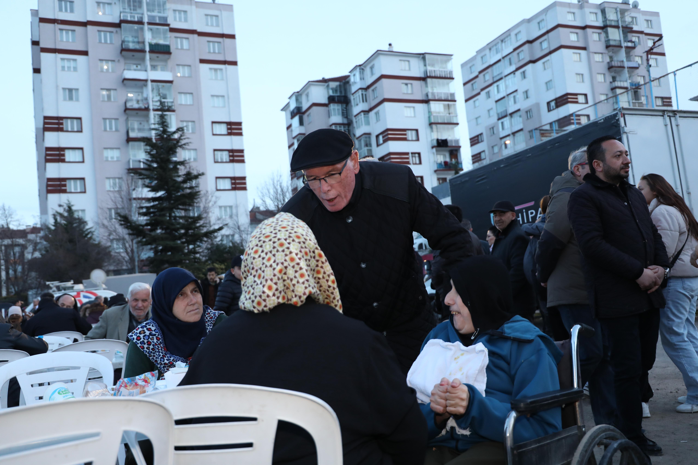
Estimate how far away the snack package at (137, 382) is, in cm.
287.9
